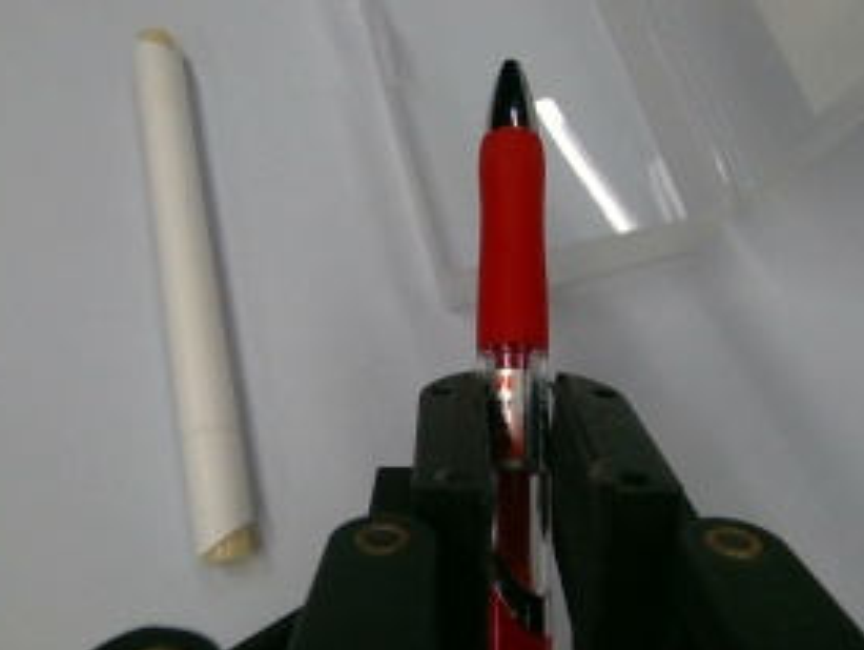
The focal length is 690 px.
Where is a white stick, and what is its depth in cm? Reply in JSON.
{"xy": [193, 317], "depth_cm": 16.4}
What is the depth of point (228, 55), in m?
0.199
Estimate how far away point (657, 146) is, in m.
0.183
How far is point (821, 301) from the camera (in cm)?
16.8
